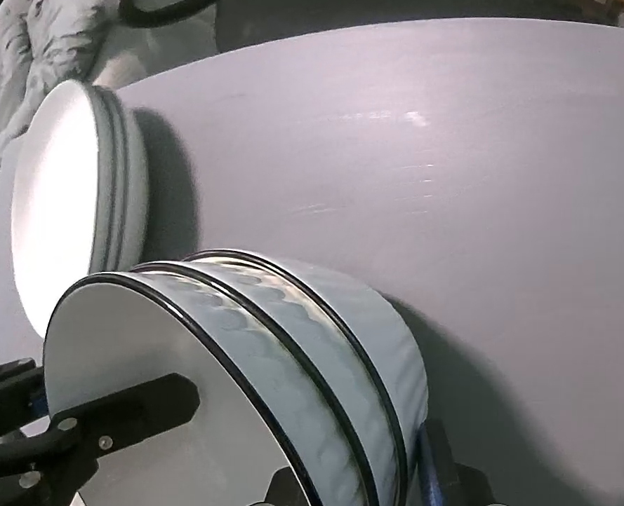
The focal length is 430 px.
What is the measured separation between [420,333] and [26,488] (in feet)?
0.482

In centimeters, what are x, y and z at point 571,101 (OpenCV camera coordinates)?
(9.1, -6.0, 13.2)

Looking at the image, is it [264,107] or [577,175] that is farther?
[264,107]

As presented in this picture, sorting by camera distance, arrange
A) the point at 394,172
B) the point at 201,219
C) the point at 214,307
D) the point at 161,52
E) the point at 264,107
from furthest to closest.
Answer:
the point at 161,52 → the point at 201,219 → the point at 264,107 → the point at 394,172 → the point at 214,307

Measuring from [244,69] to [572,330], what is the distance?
0.670 feet

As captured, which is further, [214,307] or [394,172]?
[394,172]

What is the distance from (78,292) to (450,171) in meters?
0.134

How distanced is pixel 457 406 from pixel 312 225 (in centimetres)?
10.0

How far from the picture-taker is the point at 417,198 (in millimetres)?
166

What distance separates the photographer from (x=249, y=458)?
14.6 centimetres

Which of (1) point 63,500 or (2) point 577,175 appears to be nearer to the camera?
(1) point 63,500

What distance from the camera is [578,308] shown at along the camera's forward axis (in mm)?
130

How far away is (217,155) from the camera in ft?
0.756

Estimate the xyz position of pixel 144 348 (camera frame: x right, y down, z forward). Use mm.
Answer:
(-57, 30, 136)

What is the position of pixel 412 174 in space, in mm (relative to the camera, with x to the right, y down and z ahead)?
(39, -32, 168)

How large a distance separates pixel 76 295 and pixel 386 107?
13.7cm

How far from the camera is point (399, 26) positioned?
0.172m

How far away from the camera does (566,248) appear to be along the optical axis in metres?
0.133

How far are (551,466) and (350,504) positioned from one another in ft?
0.332

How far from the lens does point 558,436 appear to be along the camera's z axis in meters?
0.130

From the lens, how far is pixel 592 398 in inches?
4.88

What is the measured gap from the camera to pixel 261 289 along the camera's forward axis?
101 mm

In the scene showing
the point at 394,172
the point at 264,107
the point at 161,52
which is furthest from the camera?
the point at 161,52
